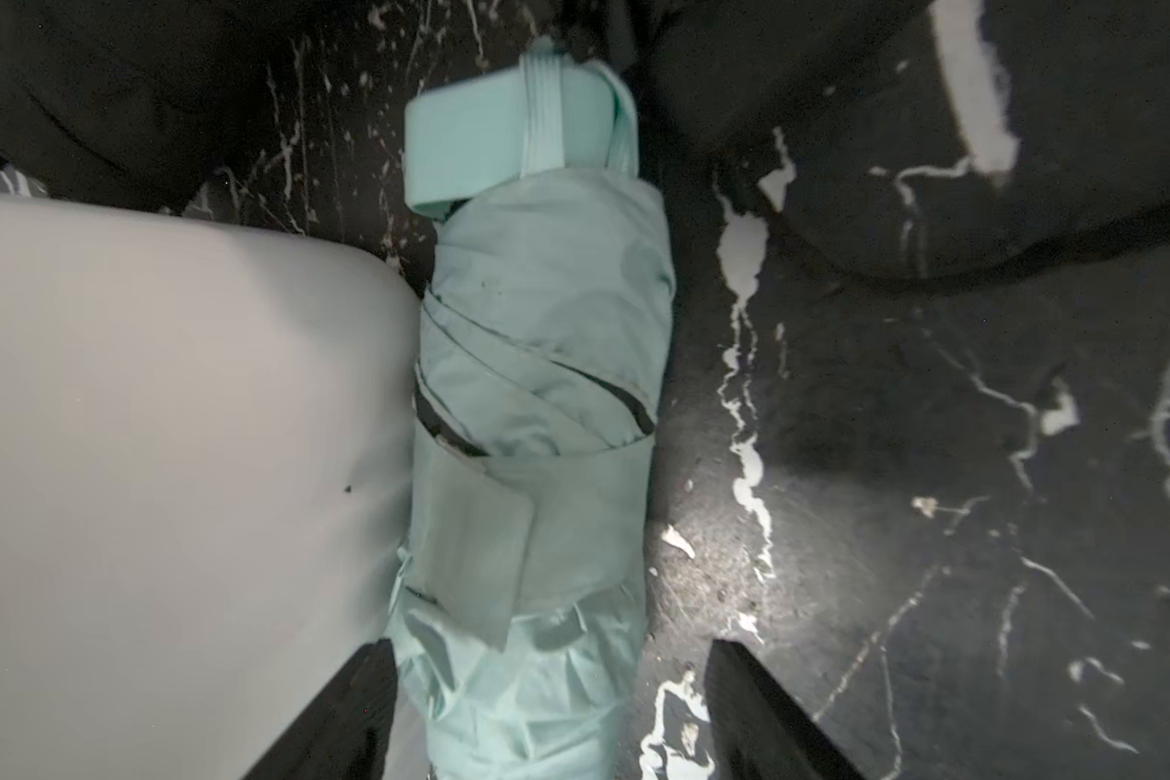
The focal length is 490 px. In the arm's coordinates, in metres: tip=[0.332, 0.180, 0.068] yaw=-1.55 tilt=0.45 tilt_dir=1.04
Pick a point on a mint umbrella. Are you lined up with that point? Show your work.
Mint umbrella: at (531, 413)
Spot straight below the gripper: (568, 642)
Gap right in the image ≈ -0.011 m
Gap up in the image ≈ 0.043 m
Image right, in the arm's axes = (cos(yaw), sin(yaw)) = (cos(-1.55), sin(-1.55)) = (0.021, -1.000)
Image up, in the arm's axes = (-sin(yaw), cos(yaw)) = (1.000, 0.021)
Move = gap right · image right + gap up · image up = -0.011 · (0.021, -1.000) + 0.043 · (1.000, 0.021) = (0.043, 0.012) m
New position = tip + move = (0.332, 0.180) + (0.043, 0.012) = (0.375, 0.192) m
Distance to move = √(0.043² + 0.012²) = 0.045 m
Lined up (within 0.02 m)? 0.045 ≥ 0.02, so no
